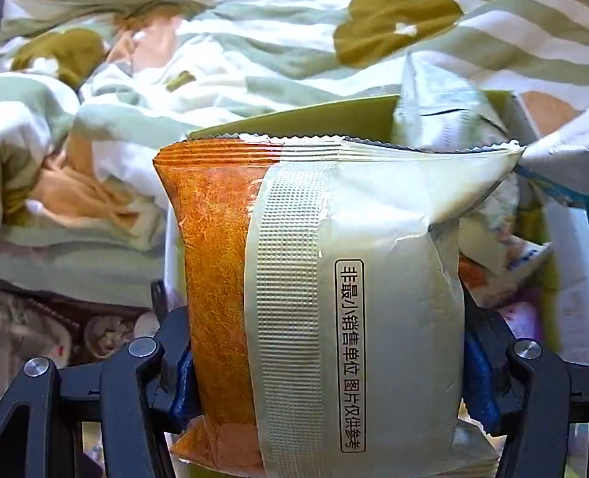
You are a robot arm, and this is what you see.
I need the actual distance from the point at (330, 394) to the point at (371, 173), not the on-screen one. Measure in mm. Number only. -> 49
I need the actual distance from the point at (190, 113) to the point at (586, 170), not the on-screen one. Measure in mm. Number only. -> 567
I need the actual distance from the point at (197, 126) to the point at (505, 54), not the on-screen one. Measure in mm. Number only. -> 570
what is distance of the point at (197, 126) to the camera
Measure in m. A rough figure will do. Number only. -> 0.50
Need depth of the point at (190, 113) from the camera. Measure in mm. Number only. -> 562
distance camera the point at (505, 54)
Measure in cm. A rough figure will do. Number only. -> 58
